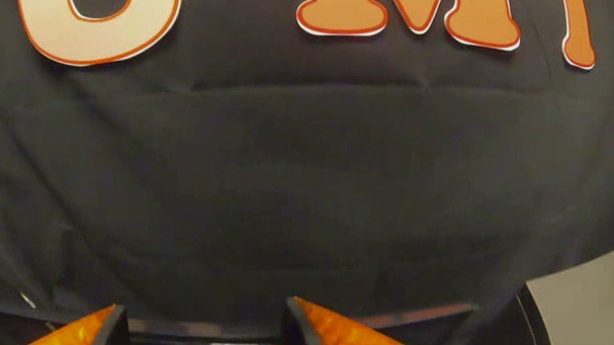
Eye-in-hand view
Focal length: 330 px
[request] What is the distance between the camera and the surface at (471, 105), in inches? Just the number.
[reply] 18.1
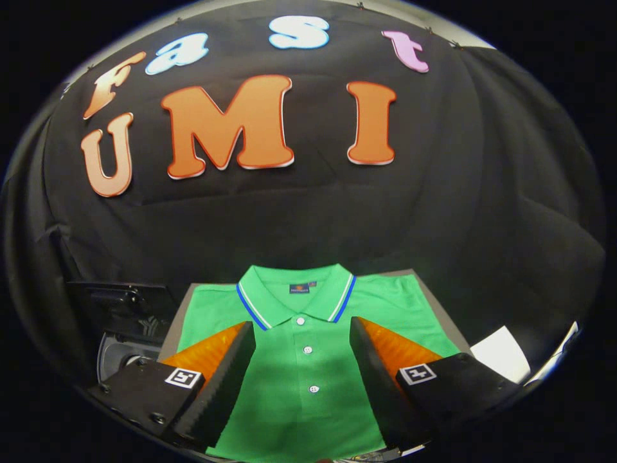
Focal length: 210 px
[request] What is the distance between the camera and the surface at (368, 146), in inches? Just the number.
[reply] 19.0
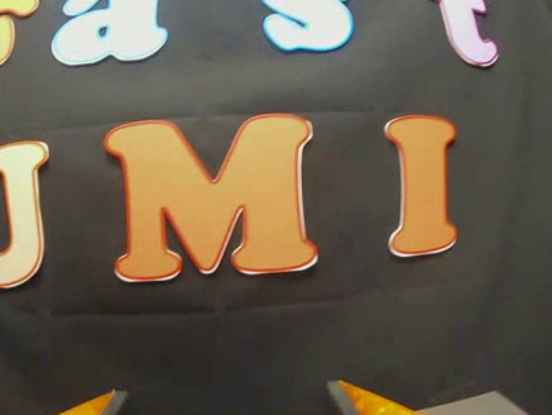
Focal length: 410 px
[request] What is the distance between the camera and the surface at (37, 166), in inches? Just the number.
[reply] 25.4
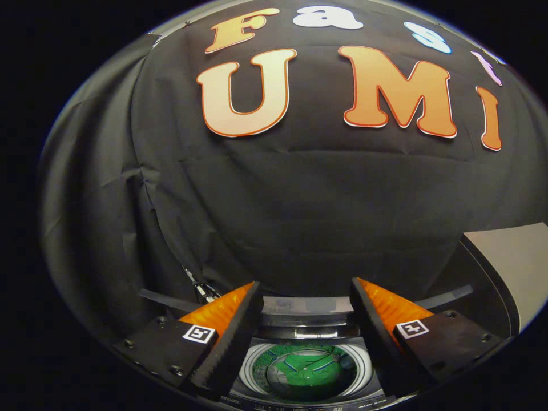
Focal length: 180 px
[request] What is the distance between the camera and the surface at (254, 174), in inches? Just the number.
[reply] 21.0
